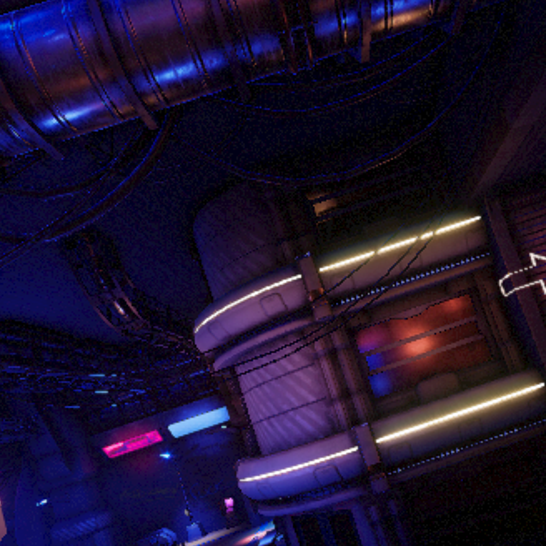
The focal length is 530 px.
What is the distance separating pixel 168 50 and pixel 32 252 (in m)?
11.2

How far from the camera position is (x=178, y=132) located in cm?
1358

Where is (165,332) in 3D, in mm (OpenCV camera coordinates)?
(-3800, 2315, 20154)

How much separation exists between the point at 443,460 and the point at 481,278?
5.06m

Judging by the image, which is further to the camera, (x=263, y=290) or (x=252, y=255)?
(x=252, y=255)

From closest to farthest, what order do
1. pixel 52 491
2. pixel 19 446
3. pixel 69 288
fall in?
1. pixel 69 288
2. pixel 52 491
3. pixel 19 446

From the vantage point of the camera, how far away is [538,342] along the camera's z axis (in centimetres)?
1247

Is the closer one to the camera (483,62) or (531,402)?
(483,62)

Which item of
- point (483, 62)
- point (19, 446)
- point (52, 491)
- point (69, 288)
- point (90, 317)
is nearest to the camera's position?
point (483, 62)

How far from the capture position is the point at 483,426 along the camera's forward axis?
12.6 meters

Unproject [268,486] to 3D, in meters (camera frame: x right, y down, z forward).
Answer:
(-0.07, 5.85, 13.96)

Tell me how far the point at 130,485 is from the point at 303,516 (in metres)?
25.2

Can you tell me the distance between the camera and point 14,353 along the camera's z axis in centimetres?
1916

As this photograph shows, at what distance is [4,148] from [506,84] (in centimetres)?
851

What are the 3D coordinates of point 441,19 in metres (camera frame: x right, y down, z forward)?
(2.72, -3.93, 8.68)

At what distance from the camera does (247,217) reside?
16.0 m

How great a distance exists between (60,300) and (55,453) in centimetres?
1690

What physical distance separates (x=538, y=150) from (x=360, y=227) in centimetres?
537

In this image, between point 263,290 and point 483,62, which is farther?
point 263,290

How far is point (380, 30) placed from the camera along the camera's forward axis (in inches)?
334

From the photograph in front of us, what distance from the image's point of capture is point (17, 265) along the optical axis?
18008mm

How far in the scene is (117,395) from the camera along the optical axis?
36.7m

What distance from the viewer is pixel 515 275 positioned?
12955 millimetres
